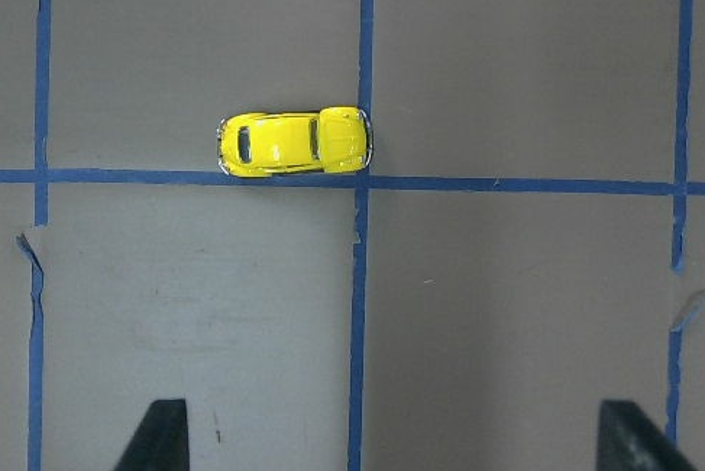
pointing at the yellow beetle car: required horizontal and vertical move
left by 64 mm, then up by 46 mm

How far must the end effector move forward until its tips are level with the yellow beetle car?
approx. 315 mm

